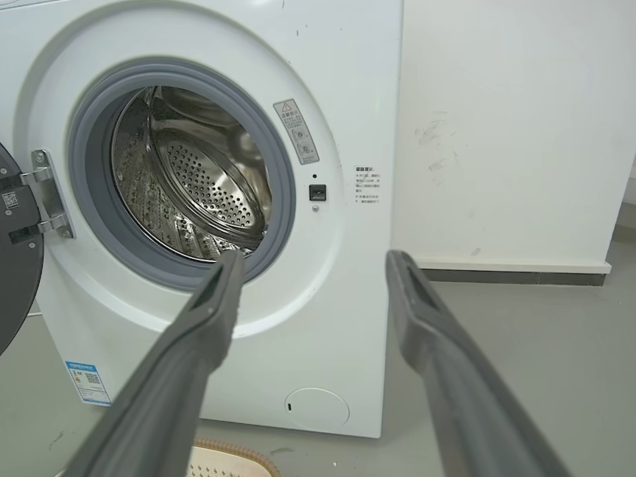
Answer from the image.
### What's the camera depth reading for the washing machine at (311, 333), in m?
0.563 m

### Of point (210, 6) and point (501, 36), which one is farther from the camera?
point (501, 36)

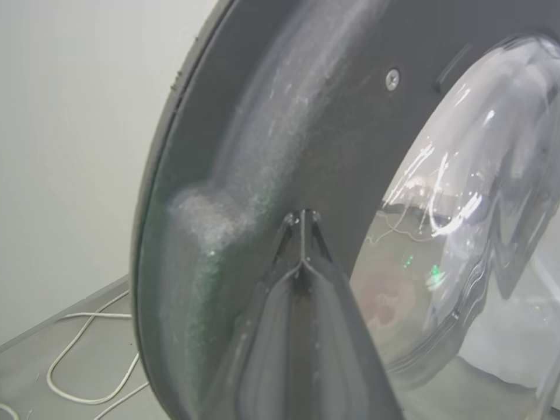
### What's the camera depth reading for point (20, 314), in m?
0.739 m

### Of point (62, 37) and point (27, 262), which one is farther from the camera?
point (27, 262)

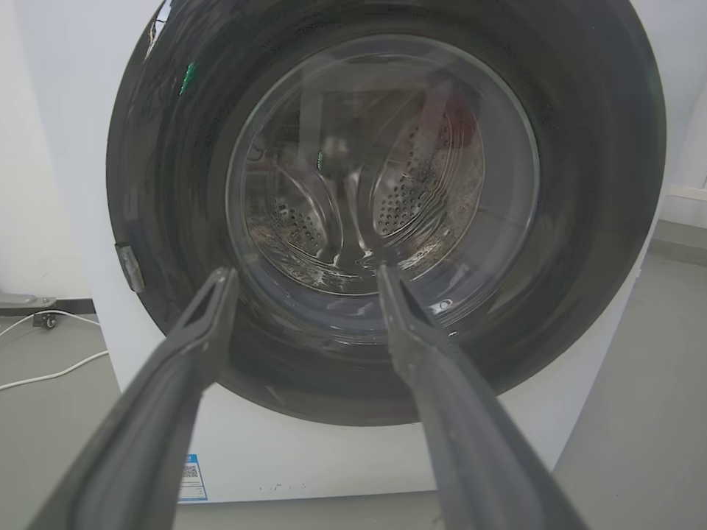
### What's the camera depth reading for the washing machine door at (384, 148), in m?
0.377 m

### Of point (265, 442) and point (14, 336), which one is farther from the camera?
point (14, 336)

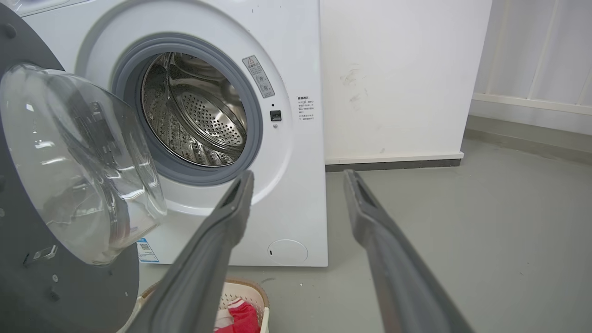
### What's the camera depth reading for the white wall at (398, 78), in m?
0.947 m

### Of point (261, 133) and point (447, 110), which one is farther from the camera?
point (447, 110)

